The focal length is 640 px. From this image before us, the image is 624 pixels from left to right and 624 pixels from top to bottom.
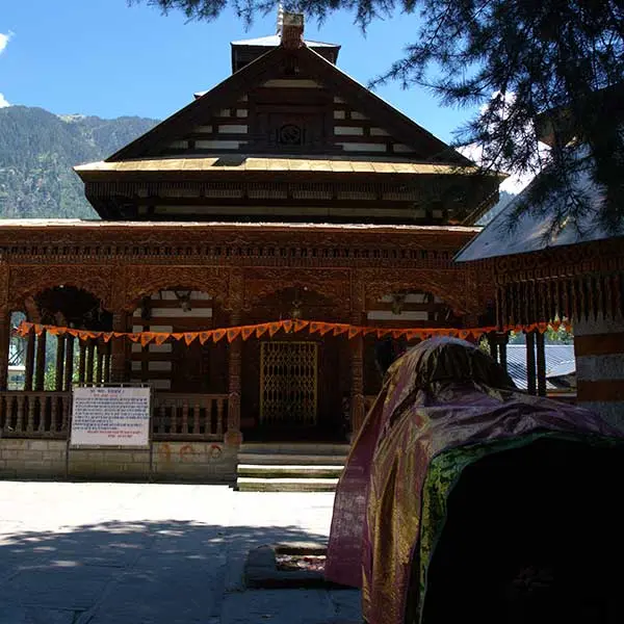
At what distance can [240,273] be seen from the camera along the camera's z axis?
12.6 meters

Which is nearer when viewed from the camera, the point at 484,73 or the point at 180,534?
the point at 484,73

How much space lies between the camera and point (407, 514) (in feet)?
9.55

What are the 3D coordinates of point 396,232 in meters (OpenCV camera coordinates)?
(1.62, -1.52, 12.30)

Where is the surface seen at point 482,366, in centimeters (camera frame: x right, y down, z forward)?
(92, 30, 349)

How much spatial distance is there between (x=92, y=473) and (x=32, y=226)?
190 inches

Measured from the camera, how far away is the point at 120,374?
12492mm

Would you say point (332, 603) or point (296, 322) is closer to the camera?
point (332, 603)

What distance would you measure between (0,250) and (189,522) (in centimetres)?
733

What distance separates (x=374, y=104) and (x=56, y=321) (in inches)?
380

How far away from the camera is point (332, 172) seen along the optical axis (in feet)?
47.1

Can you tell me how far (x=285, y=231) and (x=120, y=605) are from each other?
27.3 ft

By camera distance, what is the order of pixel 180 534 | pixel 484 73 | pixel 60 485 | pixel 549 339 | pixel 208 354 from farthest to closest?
pixel 549 339 > pixel 208 354 > pixel 60 485 > pixel 180 534 > pixel 484 73

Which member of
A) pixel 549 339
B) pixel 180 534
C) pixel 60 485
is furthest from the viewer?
pixel 549 339

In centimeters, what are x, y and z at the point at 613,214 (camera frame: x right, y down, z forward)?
(170, -55, 363)

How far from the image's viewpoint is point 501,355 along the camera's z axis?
52.6 feet

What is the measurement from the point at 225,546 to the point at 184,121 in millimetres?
11408

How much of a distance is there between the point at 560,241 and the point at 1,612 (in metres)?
4.77

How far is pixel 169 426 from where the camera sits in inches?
529

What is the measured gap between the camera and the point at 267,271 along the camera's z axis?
41.5ft

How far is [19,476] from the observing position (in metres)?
12.2

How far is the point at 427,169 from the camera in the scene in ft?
48.2

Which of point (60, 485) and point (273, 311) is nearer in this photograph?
point (60, 485)
